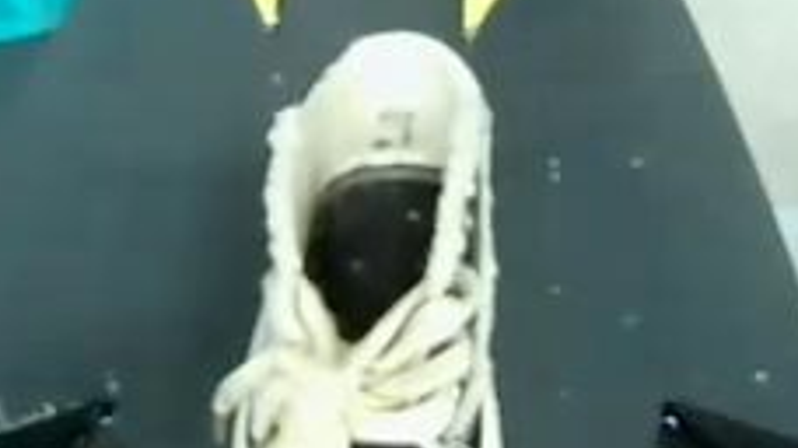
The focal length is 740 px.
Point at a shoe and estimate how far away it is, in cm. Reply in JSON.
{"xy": [358, 428], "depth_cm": 21.4}
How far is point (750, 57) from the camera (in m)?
1.436
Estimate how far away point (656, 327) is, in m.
0.306
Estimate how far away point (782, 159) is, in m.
1.260
